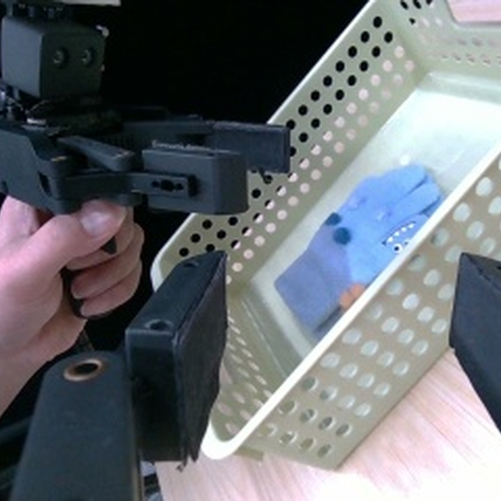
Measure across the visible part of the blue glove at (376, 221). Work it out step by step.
Real span ~ 13.4 cm
Endpoints: (293, 311), (425, 169)
Span in the image = sqrt((425 - 293)**2 + (311 - 169)**2) = 194 px
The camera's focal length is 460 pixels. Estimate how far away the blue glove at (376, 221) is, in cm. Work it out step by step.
Depth = focal length * real span / span in the image = 460 * 13.4 / 194 = 31.8 cm
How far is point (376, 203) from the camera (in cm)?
31.9
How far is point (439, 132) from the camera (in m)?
0.346
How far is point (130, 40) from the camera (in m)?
0.742
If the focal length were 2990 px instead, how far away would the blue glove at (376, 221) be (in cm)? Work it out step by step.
Depth = focal length * real span / span in the image = 2990 * 13.4 / 194 = 206.5 cm
